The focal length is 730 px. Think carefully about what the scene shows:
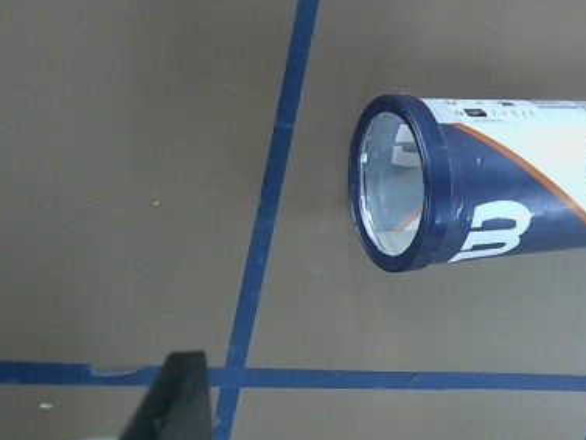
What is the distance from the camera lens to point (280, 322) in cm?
35.5

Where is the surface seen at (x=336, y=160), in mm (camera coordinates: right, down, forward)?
(21, -28, 345)

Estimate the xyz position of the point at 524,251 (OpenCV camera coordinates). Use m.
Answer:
(0.102, 0.014, 0.313)

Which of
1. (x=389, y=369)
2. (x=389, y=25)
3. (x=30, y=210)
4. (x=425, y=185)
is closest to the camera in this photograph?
(x=425, y=185)

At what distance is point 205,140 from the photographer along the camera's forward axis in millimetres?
323

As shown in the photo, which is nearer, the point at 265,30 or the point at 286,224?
the point at 265,30

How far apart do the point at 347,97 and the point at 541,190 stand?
0.330ft

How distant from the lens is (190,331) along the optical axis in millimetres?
340

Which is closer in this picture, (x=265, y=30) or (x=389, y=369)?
(x=265, y=30)

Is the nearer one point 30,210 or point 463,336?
point 30,210

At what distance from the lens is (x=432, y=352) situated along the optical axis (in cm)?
38.9

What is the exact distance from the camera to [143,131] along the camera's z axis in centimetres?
31.4

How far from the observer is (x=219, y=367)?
349mm

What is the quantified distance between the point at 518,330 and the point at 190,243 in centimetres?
19.6

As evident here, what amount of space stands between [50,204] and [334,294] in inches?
5.39

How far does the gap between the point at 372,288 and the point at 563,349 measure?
0.452 ft

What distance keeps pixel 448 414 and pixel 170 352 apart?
16.2cm

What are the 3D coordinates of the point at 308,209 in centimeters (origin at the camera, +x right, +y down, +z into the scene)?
(0.8, -0.5, 34.6)

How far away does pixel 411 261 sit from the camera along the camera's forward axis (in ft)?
0.97

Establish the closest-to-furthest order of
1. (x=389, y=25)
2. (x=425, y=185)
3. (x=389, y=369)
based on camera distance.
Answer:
(x=425, y=185)
(x=389, y=25)
(x=389, y=369)

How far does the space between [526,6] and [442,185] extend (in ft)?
0.46

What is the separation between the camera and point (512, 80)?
36.8cm

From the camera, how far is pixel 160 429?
0.12 meters
